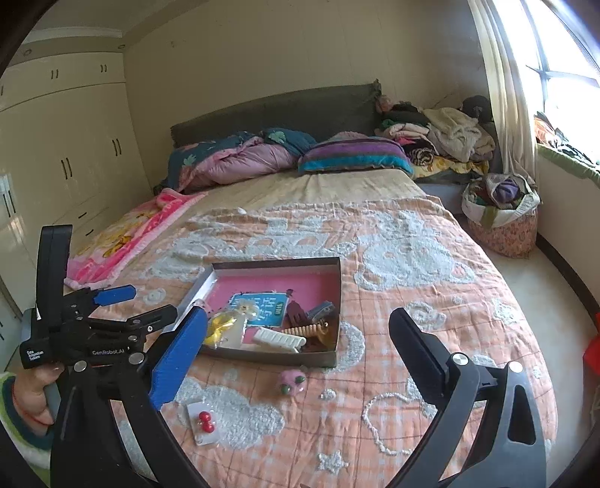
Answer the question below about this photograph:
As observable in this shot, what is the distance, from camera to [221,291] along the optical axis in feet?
1.582

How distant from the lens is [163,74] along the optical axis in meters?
1.787

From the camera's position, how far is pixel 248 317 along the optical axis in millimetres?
382

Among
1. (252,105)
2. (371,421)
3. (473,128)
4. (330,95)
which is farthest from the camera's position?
(252,105)

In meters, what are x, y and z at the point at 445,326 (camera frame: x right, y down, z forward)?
(0.236, 0.128, 0.299)

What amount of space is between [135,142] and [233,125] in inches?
60.46

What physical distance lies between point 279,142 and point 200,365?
1.300 m

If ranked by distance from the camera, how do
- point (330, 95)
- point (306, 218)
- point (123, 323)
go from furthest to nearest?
point (330, 95) > point (306, 218) > point (123, 323)

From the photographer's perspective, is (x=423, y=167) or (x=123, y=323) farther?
(x=423, y=167)

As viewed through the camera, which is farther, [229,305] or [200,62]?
[200,62]

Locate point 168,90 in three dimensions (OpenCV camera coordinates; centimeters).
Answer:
(-149.9, -180.6, 190.0)

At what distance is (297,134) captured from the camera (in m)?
1.341

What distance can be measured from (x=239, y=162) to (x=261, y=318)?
118.7 centimetres

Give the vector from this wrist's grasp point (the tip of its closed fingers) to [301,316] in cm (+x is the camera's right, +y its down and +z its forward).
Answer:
(0.4, 7.9, 23.8)

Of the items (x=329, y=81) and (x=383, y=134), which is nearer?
(x=383, y=134)

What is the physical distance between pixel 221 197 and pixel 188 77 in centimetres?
191.1

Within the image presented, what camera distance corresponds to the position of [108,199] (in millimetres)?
1921

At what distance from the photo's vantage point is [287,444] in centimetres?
20.4

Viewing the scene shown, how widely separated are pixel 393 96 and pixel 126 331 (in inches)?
94.65

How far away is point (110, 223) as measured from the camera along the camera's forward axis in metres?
1.964

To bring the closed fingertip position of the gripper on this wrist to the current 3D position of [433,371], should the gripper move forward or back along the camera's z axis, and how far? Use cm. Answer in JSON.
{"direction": "back", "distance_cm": 6.4}

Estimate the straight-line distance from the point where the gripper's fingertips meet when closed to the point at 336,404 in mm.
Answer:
206

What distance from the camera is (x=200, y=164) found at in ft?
4.218

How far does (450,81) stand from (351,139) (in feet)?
5.094

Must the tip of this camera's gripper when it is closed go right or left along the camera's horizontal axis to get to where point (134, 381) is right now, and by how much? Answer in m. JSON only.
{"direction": "left", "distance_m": 0.057}

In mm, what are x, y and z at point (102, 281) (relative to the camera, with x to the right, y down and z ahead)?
(-696, 124, 593)

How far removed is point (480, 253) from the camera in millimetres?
419
